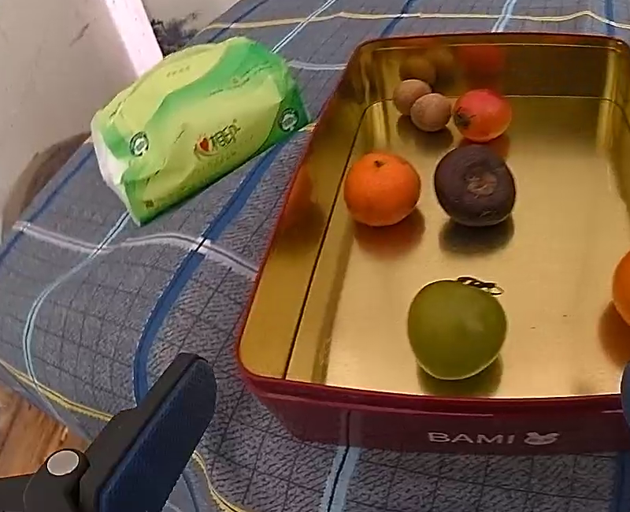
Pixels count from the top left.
### distance from camera to pixel (33, 380)?
25 cm

### Relative to pixel (585, 464), how far back does pixel (271, 60) sit?
15 cm

### what depth is pixel (112, 74) at
101 cm

### hey which is further back, pixel (207, 238) or pixel (453, 350)
Pixel (207, 238)

### Give the depth of pixel (379, 135) relative to the camera.
30 cm

